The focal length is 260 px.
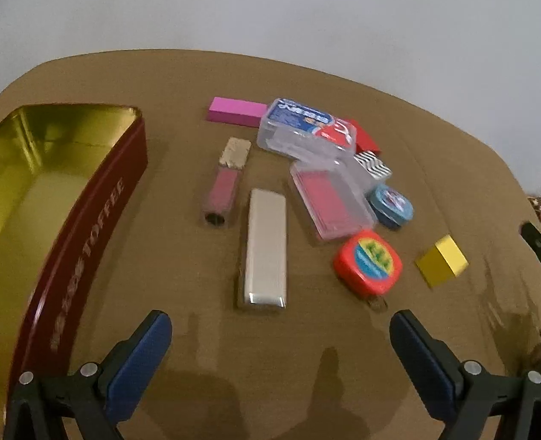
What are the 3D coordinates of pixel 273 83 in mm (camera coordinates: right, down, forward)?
(3, -192, 332)

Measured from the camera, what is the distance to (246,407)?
11.7 cm

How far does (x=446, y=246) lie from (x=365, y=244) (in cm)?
8.5

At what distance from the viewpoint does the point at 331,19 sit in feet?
1.076

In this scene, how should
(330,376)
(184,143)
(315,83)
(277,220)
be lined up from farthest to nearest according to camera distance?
(315,83) > (184,143) > (277,220) > (330,376)

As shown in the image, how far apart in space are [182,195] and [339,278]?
0.421ft

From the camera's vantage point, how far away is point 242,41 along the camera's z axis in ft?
1.195

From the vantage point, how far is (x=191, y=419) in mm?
107

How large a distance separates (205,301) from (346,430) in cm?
11.9

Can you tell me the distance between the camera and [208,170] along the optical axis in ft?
0.684

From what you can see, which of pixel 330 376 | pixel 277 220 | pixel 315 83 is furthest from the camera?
pixel 315 83

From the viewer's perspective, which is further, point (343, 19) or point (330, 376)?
point (343, 19)

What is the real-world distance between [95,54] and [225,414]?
1.903 feet

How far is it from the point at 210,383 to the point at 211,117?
0.232 metres

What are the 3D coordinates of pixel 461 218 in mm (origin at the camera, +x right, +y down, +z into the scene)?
(239, -6, 265)

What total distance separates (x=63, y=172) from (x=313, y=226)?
0.747 feet

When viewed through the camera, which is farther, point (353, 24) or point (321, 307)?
point (353, 24)

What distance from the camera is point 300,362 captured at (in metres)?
0.137

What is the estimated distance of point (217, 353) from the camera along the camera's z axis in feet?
0.430

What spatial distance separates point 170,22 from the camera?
0.316 metres

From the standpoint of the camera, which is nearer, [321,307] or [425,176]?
[321,307]

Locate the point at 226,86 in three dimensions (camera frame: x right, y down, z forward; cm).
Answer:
(-5.7, -17.1, 30.2)

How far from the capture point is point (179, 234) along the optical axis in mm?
168
